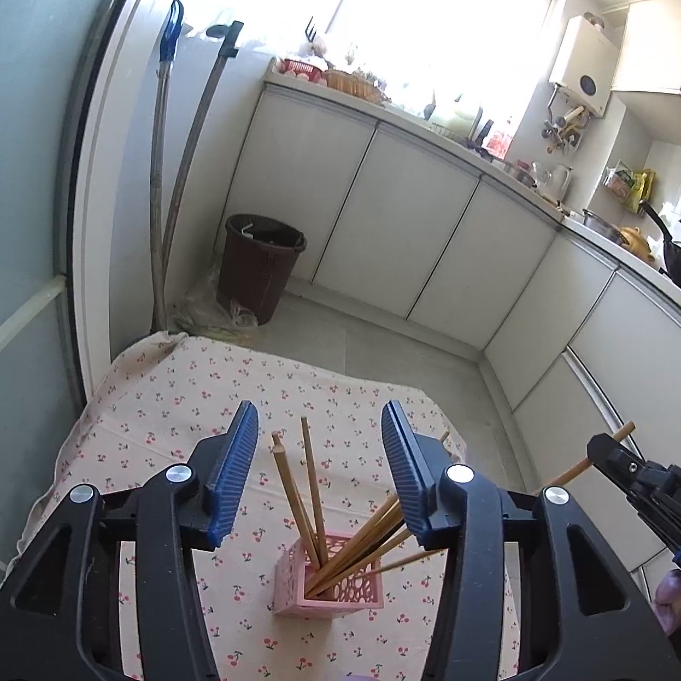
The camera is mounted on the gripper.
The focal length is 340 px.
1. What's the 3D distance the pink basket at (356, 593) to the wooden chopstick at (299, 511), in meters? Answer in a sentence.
The actual distance between the pink basket at (356, 593) and the wooden chopstick at (299, 511) is close to 0.134 meters.
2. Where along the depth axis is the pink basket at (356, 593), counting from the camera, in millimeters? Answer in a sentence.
Along the camera's viewing axis, the pink basket at (356, 593) is 248 millimeters out.
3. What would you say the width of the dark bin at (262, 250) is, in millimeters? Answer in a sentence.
To fit around the dark bin at (262, 250), the fingers should spread 212 millimeters.
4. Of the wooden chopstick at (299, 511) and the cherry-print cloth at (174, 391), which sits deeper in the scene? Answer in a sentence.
Given the wooden chopstick at (299, 511) and the cherry-print cloth at (174, 391), the farther one from the lens is the cherry-print cloth.
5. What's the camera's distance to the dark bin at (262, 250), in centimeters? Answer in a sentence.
The dark bin at (262, 250) lies at roughly 91.5 centimeters from the camera.
